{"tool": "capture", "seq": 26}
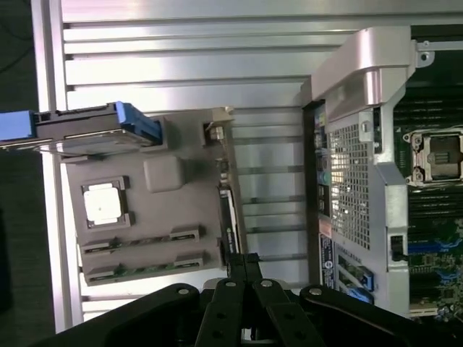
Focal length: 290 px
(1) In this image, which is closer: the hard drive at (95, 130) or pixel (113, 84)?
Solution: the hard drive at (95, 130)
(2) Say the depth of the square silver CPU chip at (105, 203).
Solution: roughly 351 mm
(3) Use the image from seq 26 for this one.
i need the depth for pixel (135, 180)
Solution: roughly 364 mm
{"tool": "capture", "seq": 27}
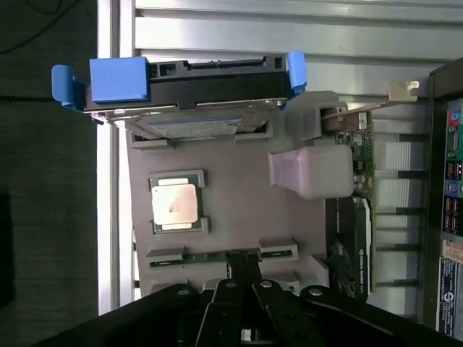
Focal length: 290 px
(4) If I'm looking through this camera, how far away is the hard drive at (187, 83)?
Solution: roughly 137 mm
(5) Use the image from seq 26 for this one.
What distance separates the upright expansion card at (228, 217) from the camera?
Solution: roughly 300 mm
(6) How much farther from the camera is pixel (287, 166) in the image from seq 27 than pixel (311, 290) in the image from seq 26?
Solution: 99 mm
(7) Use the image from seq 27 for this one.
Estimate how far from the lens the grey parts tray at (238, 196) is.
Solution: roughly 287 mm
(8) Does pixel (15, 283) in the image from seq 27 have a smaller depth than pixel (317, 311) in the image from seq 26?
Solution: no
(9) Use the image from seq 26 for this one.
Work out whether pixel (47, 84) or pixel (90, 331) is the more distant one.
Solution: pixel (47, 84)
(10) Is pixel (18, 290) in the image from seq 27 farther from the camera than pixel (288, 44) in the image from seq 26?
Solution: yes
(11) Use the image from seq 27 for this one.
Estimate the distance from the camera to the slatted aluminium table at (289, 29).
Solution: roughly 295 mm
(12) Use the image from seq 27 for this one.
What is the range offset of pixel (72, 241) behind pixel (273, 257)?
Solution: roughly 865 mm
